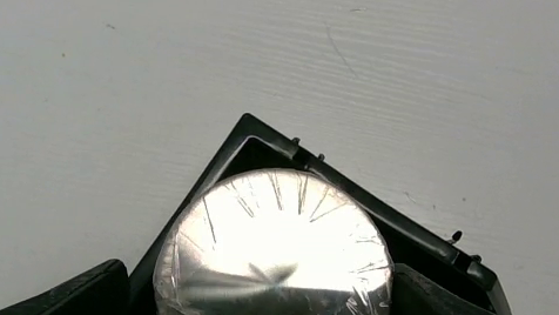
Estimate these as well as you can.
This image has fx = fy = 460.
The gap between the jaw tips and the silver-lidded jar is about 2 centimeters.
